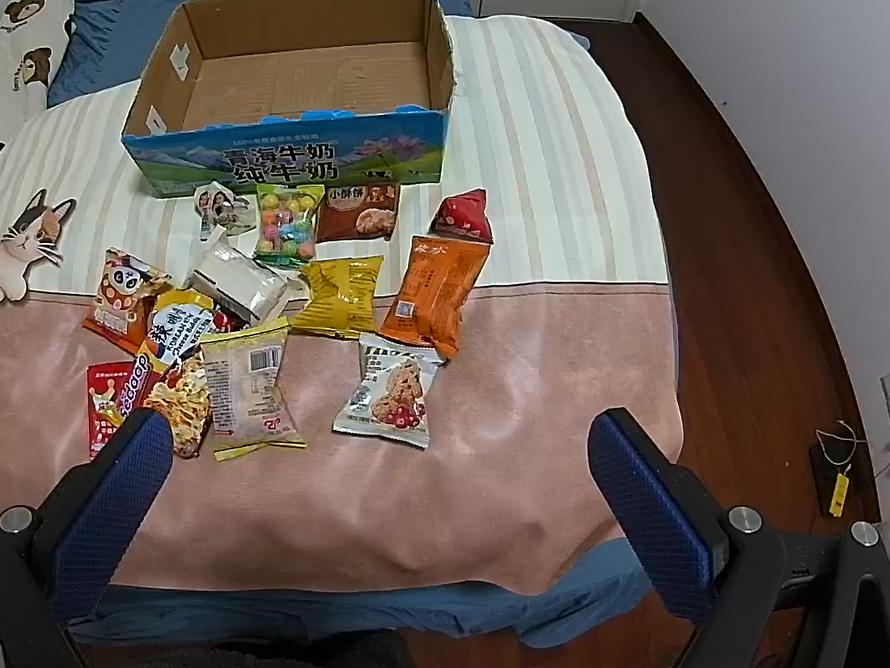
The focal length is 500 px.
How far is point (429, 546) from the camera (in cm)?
34.0
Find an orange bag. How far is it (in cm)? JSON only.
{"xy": [444, 268], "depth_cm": 40.3}
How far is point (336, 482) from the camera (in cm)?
35.7
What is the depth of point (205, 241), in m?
0.45
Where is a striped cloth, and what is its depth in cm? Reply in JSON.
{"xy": [538, 129], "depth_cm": 47.3}
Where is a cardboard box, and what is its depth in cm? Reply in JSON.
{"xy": [318, 82], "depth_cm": 52.5}
